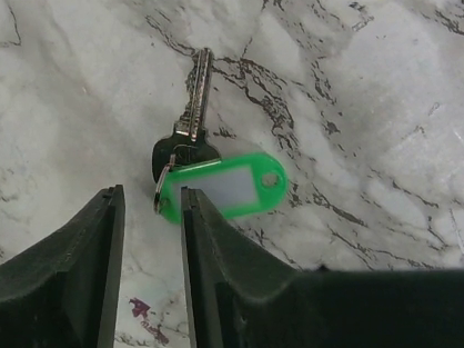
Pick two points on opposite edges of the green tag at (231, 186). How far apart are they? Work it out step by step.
Real size ≈ 4.7 cm
Endpoints: (160, 199), (287, 177)
Apparent size = √((287 − 160)² + (199 − 177)²) = 129 px
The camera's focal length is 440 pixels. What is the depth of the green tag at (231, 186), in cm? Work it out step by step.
Distance from the camera = focal length × real size ÷ apparent size = 440 × 4.7 ÷ 129 = 16.0 cm
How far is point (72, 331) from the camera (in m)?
0.076
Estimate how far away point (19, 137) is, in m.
0.175
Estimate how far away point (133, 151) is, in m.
0.165
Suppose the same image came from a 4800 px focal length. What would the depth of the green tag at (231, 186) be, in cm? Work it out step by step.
Distance from the camera = focal length × real size ÷ apparent size = 4800 × 4.7 ÷ 129 = 174.9 cm
